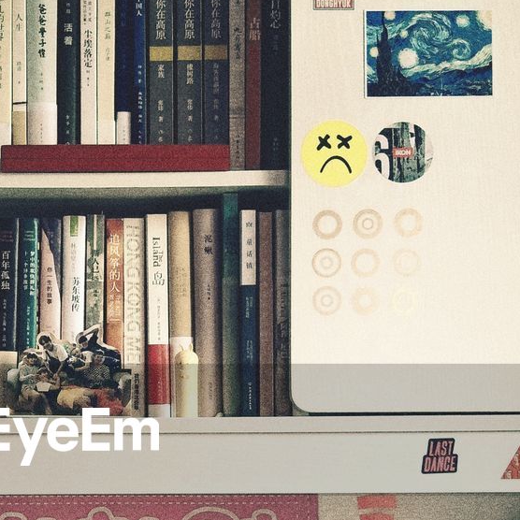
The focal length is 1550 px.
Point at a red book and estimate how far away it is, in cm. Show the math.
Position in the image: (117, 158)
Edge pixels: (2, 158), (229, 158)
Span in pixels = 229 − 2 = 227 px
Physical span ≈ 21.6 cm
Depth = focal length × physical span ÷ span in pixels = 1550 × 21.6 ÷ 227 = 147.5 cm
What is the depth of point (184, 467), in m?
1.449
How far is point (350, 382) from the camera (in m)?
1.442
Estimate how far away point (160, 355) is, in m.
1.515
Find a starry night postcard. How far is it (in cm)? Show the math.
Position in the image: (428, 52)
Edge pixels: (367, 51), (490, 53)
Span in pixels = √((490 − 367)² + (53 − 51)²) = 123 px
Physical span ≈ 11.5 cm
Depth = focal length × physical span ÷ span in pixels = 1550 × 11.5 ÷ 123 = 144.9 cm
